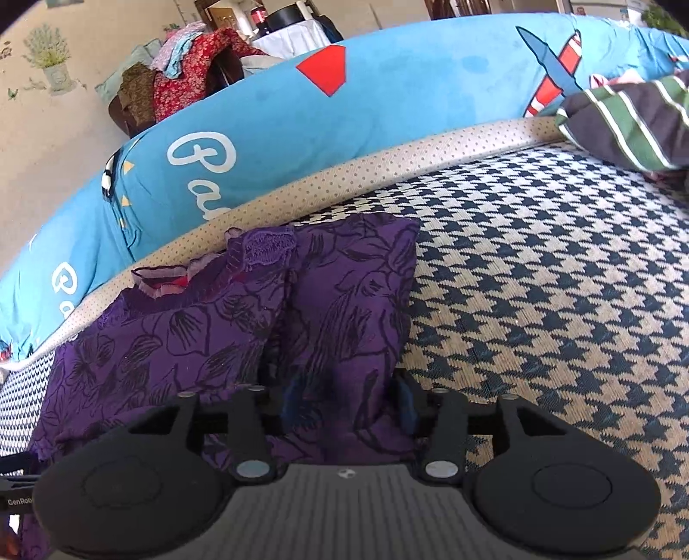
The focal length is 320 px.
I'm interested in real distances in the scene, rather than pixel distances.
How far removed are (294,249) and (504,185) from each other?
20.0 centimetres

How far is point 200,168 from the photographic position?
325 millimetres

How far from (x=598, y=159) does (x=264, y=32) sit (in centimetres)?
174.4

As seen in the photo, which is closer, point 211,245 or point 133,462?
point 133,462

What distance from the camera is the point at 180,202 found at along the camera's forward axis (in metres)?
0.340

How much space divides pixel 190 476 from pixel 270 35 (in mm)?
1696

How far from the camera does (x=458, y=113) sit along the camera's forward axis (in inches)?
12.08

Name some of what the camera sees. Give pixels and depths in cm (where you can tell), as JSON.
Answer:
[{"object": "dotted beige band", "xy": [430, 147]}, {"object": "long blue printed bolster", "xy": [279, 129], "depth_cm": 31.3}]

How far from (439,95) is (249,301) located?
0.980 ft

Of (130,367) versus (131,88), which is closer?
(130,367)

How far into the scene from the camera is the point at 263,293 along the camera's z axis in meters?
0.215

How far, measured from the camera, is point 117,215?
0.337 m

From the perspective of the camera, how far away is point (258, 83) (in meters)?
0.294

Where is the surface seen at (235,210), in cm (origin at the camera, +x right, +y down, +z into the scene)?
(-12.3, -9.8, 33.2)

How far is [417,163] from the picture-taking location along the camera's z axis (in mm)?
310

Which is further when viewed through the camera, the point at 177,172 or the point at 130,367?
the point at 177,172

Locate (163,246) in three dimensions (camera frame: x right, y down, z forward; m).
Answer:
(-0.225, -0.064, 0.346)

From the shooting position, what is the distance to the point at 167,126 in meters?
0.313
